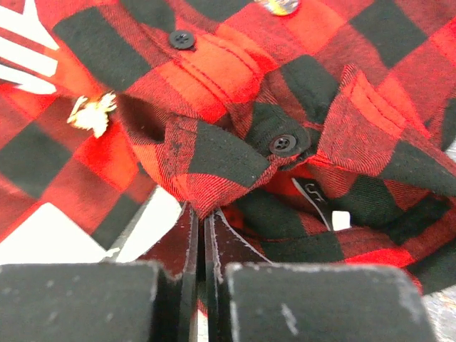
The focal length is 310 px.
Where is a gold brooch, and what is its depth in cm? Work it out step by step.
Location: (88, 117)
Endpoints: (76, 102), (108, 117)
Size in pixels = sqrt((108 - 76)^2 + (117 - 102)^2) = 35 px
Physical size ≈ 2.2 cm
Depth = focal length * physical size / size in pixels = 310 * 2.2 / 35 = 19.5 cm
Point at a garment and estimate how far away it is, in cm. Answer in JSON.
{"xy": [321, 96], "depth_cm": 14.5}
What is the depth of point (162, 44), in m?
0.145
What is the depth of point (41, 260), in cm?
17.4
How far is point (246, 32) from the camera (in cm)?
15.9
